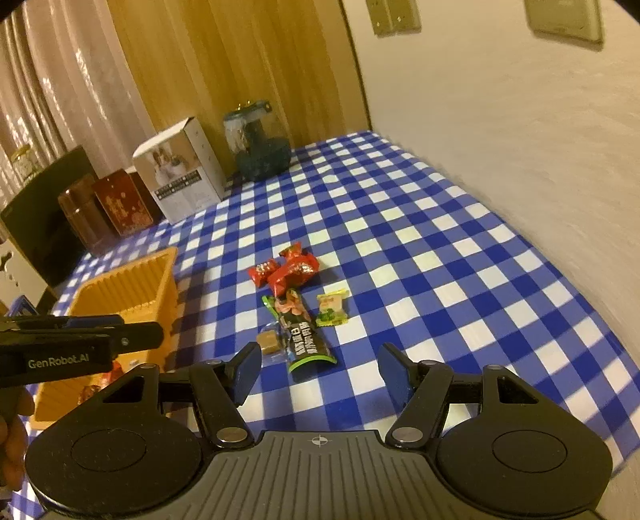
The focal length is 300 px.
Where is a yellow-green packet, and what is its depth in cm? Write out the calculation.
Pixel: (331, 309)
Opposite edges: (331, 292), (332, 326)
Apparent size = sqrt((332 - 331)^2 + (326 - 292)^2) = 34 px
Real size ≈ 3.7 cm
Depth = focal length * real size / apparent size = 300 * 3.7 / 34 = 32.6 cm
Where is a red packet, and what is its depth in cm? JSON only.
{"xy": [294, 272], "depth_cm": 33.8}
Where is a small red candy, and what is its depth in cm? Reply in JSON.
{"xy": [263, 273], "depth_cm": 37.4}
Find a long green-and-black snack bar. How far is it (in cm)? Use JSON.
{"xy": [300, 332], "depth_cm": 28.2}
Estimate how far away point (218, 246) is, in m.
0.481
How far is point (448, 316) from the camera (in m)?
0.273
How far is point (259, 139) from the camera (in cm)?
56.3
